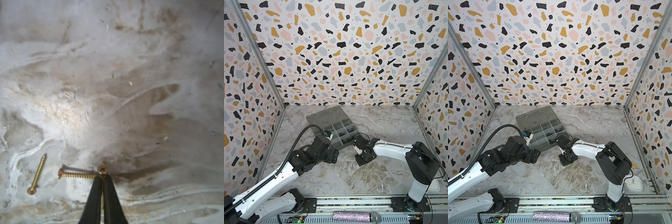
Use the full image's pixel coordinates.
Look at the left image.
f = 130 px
what depth is the brass-coloured cross-head screw near (x=103, y=169) at
Round it.
around 4 inches

Give me the range from the camera to pixel (x=67, y=40). Round it.
around 3 inches

Pixel (x=203, y=137) is less than 7.9 inches from camera, true?
yes

